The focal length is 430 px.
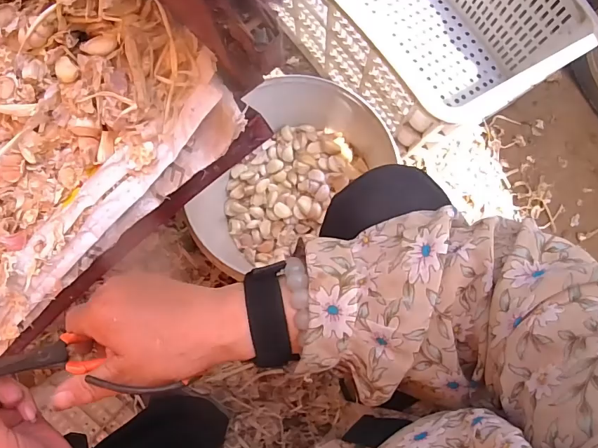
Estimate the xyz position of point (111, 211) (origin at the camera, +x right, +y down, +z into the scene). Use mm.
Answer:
(-153, -14, 333)

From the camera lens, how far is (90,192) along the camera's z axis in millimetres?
328

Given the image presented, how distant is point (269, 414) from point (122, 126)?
544mm

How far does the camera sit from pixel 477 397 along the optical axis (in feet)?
0.803

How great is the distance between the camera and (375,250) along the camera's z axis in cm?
25.6

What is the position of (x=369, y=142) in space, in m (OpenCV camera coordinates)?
(0.097, -0.112, 0.580)

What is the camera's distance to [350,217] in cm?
33.0

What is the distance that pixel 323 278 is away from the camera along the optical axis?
9.50 inches

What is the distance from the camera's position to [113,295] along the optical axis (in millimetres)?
247

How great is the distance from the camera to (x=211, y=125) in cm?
33.6

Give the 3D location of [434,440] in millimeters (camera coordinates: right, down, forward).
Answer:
(77, 112, 203)

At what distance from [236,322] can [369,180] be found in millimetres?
160

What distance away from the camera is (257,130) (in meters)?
0.373

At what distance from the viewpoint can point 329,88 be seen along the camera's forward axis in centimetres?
54.2
